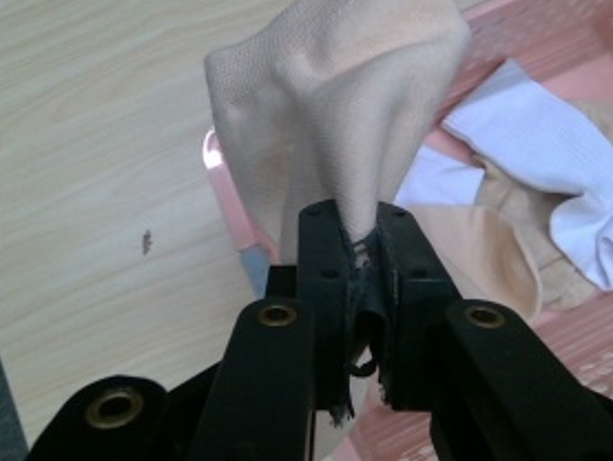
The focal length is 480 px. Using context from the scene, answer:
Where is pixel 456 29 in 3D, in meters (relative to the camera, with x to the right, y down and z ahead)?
(0.038, -0.051, 0.120)

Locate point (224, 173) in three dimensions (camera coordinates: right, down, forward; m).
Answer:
(-0.040, -0.028, 0.235)

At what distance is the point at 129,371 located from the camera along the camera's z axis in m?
0.302

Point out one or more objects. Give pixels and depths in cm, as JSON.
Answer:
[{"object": "beige sock", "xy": [350, 96], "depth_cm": 10.8}]

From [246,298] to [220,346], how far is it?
3.4cm

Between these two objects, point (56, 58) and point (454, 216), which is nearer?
point (454, 216)

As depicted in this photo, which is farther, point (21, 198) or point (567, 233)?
point (21, 198)

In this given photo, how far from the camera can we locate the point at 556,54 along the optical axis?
0.330 metres

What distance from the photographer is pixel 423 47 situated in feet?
0.382

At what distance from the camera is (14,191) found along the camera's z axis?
0.322 meters

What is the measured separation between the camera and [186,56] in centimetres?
33.6

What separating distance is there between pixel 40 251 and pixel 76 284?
0.033 meters

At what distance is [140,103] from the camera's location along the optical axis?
13.04 inches

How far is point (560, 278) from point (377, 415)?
0.455 ft

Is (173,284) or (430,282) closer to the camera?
(430,282)

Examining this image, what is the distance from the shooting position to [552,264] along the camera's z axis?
11.37 inches

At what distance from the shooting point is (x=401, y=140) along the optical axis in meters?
0.124

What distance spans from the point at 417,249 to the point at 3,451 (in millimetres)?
1069
